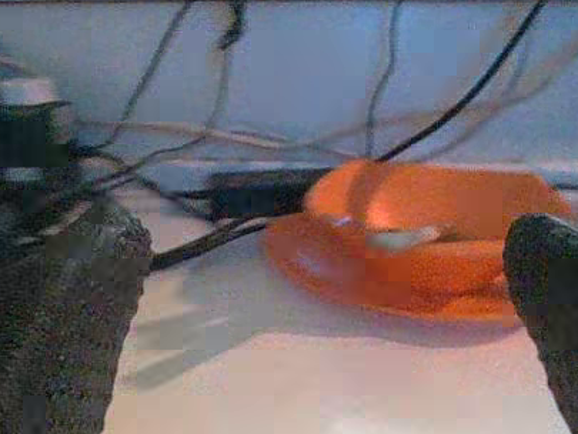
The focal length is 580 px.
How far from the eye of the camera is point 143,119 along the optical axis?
22.74 inches

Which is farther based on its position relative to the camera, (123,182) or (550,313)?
(123,182)

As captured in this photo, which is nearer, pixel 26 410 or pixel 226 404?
pixel 26 410

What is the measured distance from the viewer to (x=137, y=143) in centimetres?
58.3

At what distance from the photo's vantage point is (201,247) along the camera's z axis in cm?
45.6

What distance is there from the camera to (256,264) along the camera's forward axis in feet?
1.471

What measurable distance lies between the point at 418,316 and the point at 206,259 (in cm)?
18.2

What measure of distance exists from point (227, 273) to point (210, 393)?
0.456 ft

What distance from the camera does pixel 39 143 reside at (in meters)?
0.495

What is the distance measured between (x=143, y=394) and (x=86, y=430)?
243 millimetres

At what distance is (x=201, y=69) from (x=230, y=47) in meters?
0.036

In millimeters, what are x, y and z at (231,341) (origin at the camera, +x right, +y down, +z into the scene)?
(-35, 75, 351)

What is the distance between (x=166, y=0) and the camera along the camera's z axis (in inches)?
21.15

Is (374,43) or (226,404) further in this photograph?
(374,43)

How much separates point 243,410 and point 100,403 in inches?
8.79

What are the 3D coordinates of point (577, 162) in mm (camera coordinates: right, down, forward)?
(288, -55, 577)

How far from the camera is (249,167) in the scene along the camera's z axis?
58.1 centimetres

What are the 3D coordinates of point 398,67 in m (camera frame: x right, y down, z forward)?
(0.103, -0.142, 0.542)

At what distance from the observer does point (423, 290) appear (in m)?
0.391

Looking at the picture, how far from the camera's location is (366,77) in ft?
1.799

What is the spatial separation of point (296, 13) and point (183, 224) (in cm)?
22.4

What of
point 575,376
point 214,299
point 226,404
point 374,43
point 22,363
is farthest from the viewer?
point 374,43

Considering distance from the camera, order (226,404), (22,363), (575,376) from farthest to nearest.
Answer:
(226,404) > (575,376) > (22,363)
